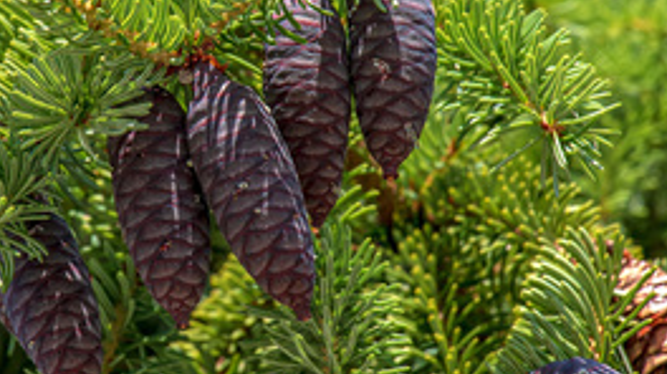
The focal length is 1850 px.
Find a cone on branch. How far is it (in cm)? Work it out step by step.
Pixel: (251, 185)
Endpoints: (200, 61), (304, 319)
Size in pixels = √((304 - 200)² + (319 - 61)²) = 278 px
Physical size ≈ 4.5 cm
Distance = focal length · physical size / size in pixels = 1850 · 4.5 / 278 = 29.9 cm
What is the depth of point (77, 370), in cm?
30.9
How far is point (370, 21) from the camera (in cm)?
31.9
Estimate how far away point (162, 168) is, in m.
0.308
